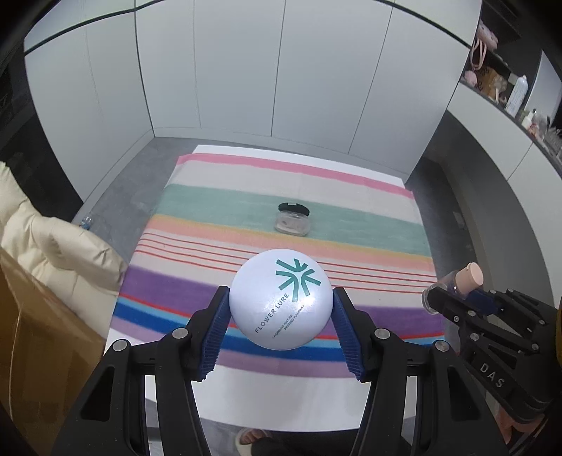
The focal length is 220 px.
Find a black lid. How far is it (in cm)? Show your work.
Pixel: (297, 208)
Edges: (278, 205), (309, 211)
Span in pixels = √((309 − 278)² + (211 − 205)²) = 32 px
True span ≈ 5.1 cm
Depth = focal length × true span ÷ span in pixels = 220 × 5.1 ÷ 32 = 35.1 cm
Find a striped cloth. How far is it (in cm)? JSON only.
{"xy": [215, 214], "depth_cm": 36.9}
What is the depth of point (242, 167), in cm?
44.6
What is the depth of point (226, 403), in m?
0.209
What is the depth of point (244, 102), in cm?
102.1
